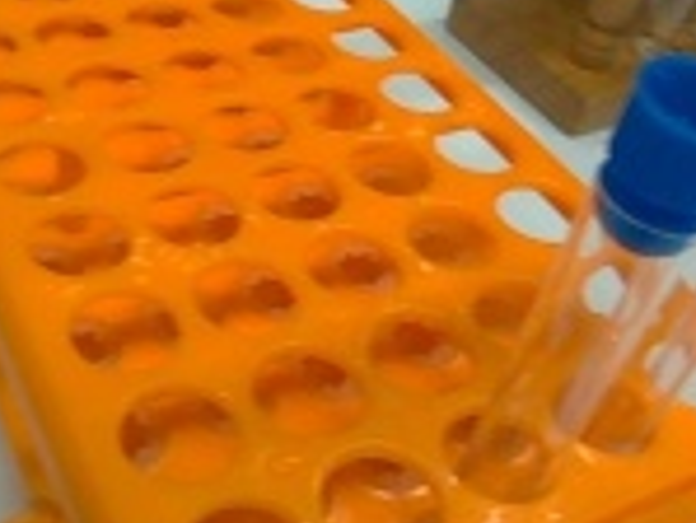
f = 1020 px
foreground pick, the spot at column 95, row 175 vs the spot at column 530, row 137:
spot at column 95, row 175
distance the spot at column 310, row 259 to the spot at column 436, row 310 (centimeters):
2.5
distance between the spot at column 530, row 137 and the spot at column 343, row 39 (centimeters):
5.9
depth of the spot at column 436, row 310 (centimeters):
18.5
